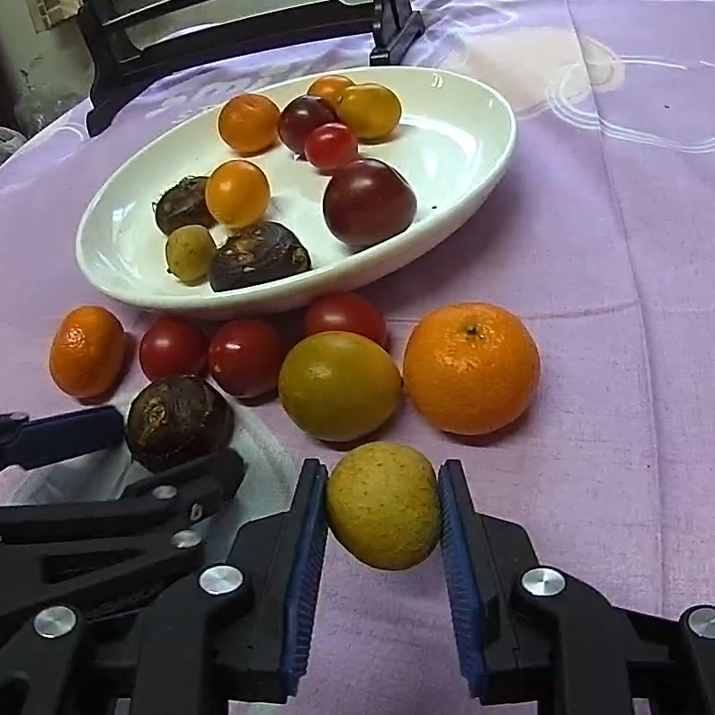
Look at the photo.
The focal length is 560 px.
For the yellow fruit @ (337,388) versus the white ceramic plate @ (452,144) in the camera frame, the vertical direction is down.
direction to move the white ceramic plate @ (452,144) to reach the yellow fruit @ (337,388), left or right: left
the green-yellow fruit @ (382,504) is the destination; in depth from the camera, the white ceramic plate @ (452,144) goes closer
In camera directions, the yellow fruit @ (337,388) must be moved to the green-yellow fruit @ (382,504) by 14mm right, 17mm down and 68mm back.
